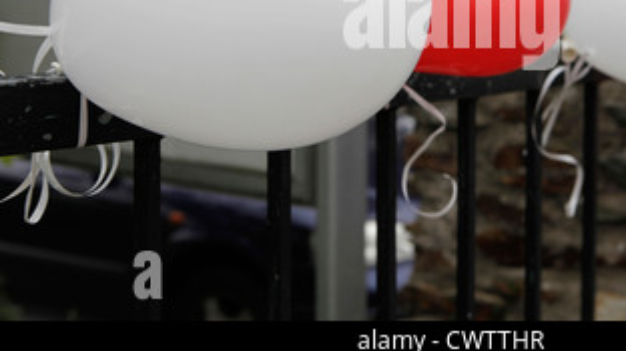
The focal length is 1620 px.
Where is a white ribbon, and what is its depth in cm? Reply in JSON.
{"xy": [552, 115], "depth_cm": 171.5}
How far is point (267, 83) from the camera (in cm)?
123.4
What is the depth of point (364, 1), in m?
1.249
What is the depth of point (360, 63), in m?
1.259
